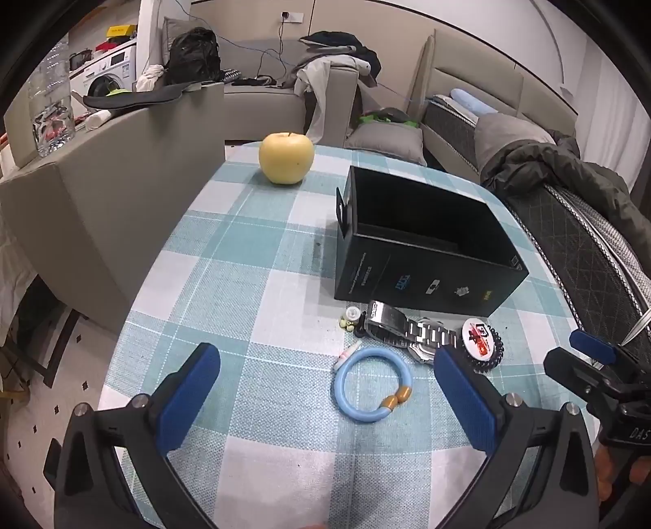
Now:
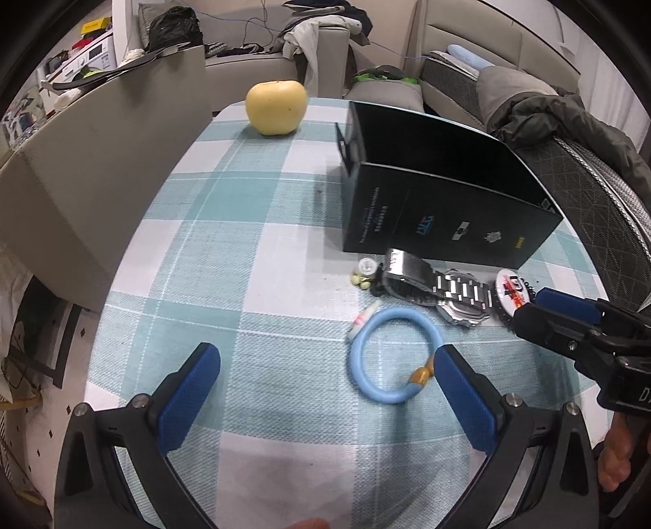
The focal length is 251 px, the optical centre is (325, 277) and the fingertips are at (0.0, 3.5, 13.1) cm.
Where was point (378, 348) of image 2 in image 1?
[357, 378]
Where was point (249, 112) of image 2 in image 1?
[261, 161]
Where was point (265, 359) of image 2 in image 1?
[266, 380]
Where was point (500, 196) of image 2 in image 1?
[468, 259]
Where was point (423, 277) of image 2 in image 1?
[398, 325]
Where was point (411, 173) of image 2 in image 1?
[393, 243]
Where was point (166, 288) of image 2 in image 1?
[185, 315]
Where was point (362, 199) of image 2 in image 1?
[352, 261]
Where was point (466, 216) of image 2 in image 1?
[438, 275]
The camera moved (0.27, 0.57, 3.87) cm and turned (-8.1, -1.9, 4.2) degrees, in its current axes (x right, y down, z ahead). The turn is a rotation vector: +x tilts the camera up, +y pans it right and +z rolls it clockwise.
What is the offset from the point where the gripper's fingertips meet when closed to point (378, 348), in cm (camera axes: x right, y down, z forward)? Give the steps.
Same point in image 1: (357, 378)
Lens distortion: too large to triangulate
Estimated depth ≈ 13.8 cm
Right of the camera ≈ 3.1 cm
Down from the camera ≈ 4.1 cm
From the fingertips = (right, down, depth) − fingertips = (3.1, 4.1, 13.8) − (0.0, 3.5, 13.1) = (3.1, 0.6, 0.7) cm
Between the fingers? maybe
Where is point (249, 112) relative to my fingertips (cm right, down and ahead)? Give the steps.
Same point in image 1: (261, 161)
Lens distortion: too large to triangulate
Estimated depth ≈ 23.1 cm
Right of the camera ≈ -8.7 cm
Down from the camera ≈ -18.7 cm
From the fingertips = (right, down, depth) − fingertips = (-8.7, -18.7, 23.1) − (0.0, 3.5, 13.1) = (-8.7, -22.2, 10.0) cm
Between the fingers? no
